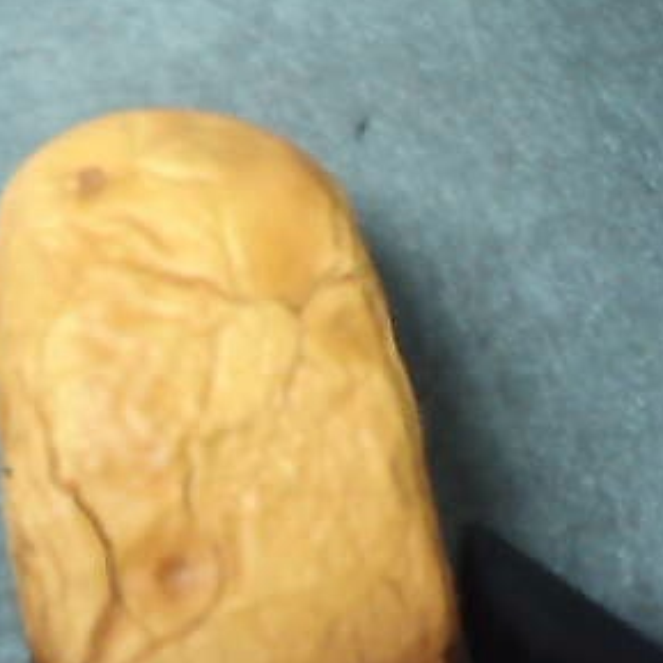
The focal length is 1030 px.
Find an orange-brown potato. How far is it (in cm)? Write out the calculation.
Position in the image: (214, 457)
Opposite edges: (9, 528), (425, 456)
Span in pixels = √((425 − 9)² + (528 − 456)²) = 422 px
Physical span ≈ 4.2 cm
Depth = focal length × physical span ÷ span in pixels = 1030 × 4.2 ÷ 422 = 10.3 cm
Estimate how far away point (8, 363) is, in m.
0.11
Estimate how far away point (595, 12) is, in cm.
16.5
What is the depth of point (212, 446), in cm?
10.1
